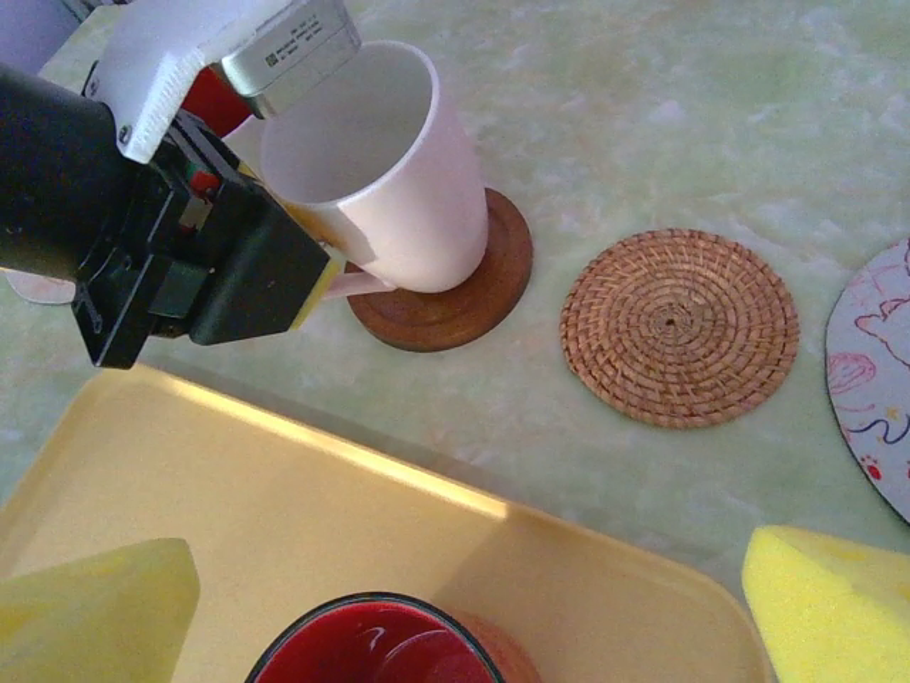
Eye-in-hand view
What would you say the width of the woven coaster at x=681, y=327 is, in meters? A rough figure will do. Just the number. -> 0.11
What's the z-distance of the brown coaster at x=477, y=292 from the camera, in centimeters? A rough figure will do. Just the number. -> 30
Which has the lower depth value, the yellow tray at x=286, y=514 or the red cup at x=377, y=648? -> red cup
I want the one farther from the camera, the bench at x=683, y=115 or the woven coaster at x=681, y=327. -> bench
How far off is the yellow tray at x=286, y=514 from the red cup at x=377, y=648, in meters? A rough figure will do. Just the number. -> 0.09
